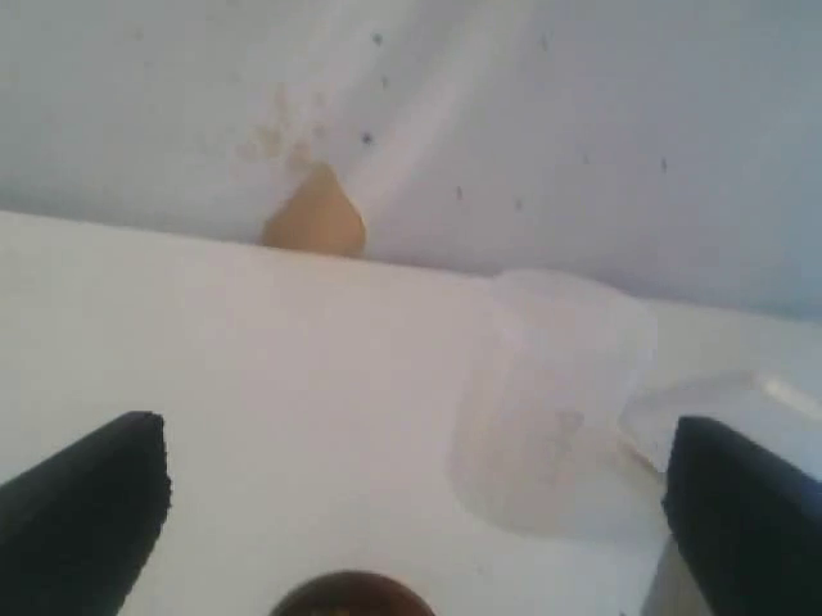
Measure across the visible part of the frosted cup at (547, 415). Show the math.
Real span ≈ 15.9 cm
Endpoints: (520, 530), (580, 279)
Apparent span = √((580 - 520)² + (530 - 279)²) = 258 px
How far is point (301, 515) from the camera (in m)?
0.361
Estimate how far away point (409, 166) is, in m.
0.676
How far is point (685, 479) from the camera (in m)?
0.113
